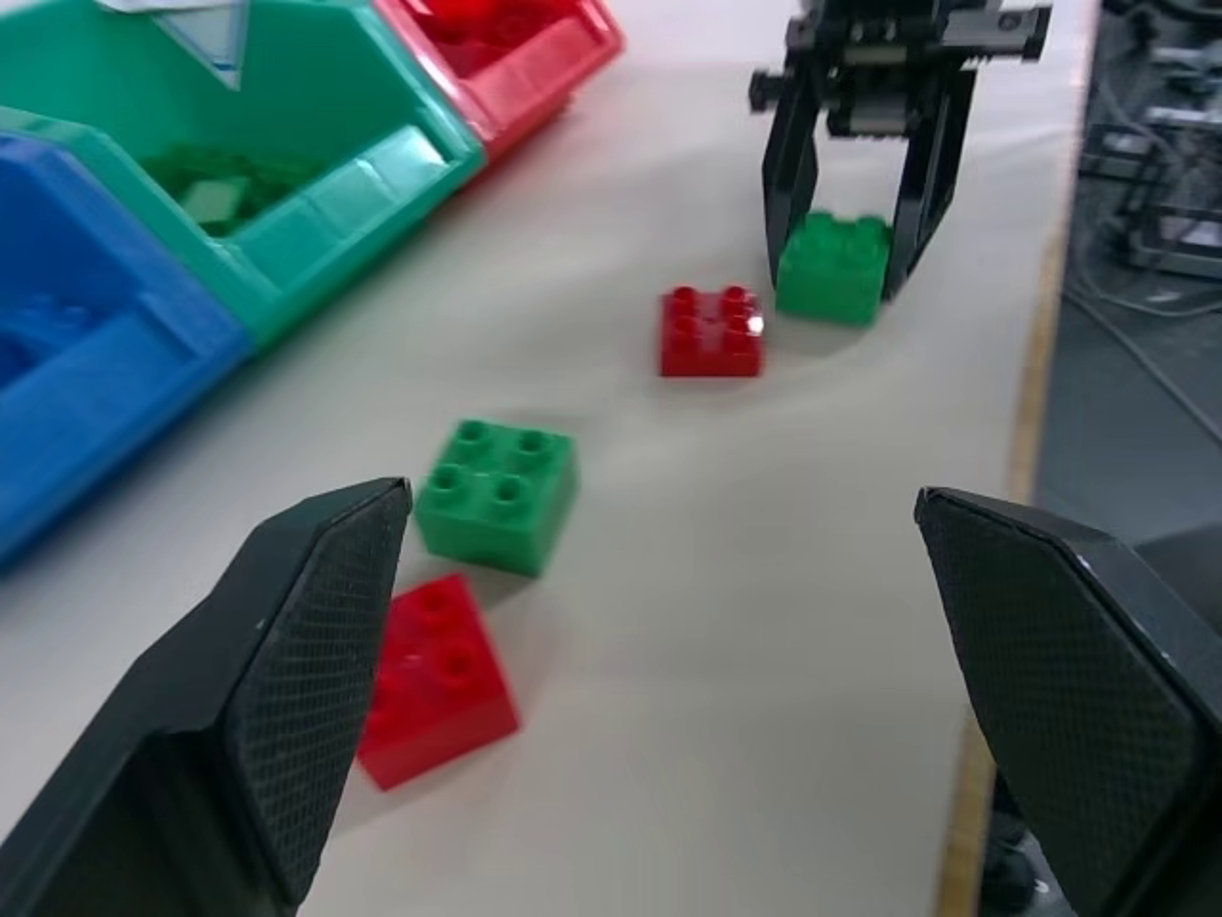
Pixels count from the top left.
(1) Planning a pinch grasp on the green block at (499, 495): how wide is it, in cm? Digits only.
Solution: 3.6
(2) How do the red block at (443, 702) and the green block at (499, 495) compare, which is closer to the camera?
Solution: red block
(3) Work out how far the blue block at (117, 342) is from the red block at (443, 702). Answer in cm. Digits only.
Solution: 13.3
